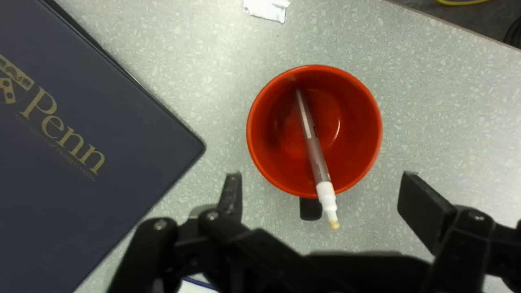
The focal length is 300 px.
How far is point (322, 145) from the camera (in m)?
0.281
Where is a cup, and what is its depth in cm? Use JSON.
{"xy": [265, 130], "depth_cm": 25.5}
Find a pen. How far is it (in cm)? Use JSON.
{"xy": [315, 152], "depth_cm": 22.9}
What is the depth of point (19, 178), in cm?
30.7
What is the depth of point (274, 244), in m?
0.092
